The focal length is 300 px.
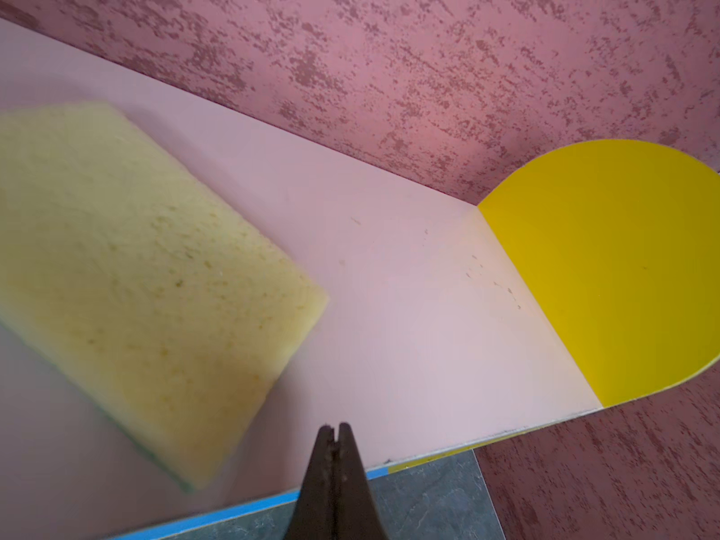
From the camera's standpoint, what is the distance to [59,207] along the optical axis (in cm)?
8.4

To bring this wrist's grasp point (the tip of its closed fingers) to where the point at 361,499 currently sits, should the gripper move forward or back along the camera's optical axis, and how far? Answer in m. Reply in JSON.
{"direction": "back", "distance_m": 0.028}

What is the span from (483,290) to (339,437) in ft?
0.62

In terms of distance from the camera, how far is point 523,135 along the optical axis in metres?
0.34

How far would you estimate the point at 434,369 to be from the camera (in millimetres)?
163

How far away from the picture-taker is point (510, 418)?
17.5 centimetres

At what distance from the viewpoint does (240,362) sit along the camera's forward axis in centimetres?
9.4

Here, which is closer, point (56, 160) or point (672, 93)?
point (56, 160)

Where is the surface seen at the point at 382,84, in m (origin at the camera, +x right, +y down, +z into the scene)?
(0.018, -0.148, 0.262)

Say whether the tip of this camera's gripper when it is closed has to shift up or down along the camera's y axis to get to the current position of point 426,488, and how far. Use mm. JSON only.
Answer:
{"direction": "down", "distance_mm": 338}

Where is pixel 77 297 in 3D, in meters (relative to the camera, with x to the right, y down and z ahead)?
(-0.076, 0.007, 0.075)

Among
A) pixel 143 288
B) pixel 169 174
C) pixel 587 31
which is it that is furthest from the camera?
pixel 587 31

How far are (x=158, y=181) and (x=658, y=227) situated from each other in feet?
1.02

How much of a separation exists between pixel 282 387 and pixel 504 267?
246 millimetres

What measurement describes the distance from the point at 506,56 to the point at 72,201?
318mm

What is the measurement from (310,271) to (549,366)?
0.630ft

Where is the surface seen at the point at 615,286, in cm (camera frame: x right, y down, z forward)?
(19.0, 1.2, 24.4)

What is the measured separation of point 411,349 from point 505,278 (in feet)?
0.52

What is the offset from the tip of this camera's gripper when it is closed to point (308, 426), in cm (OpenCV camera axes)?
(-1.1, 0.2, 1.2)

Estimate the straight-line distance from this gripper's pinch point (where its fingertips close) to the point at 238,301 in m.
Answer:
0.05

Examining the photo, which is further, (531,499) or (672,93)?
(531,499)

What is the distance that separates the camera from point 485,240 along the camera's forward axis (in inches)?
11.96

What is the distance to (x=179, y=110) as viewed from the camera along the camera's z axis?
6.40 inches

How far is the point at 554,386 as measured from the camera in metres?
0.22

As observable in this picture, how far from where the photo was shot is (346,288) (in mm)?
159

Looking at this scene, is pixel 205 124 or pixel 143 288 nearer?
pixel 143 288

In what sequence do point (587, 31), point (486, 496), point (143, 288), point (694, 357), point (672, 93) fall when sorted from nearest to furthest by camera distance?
1. point (143, 288)
2. point (694, 357)
3. point (587, 31)
4. point (672, 93)
5. point (486, 496)
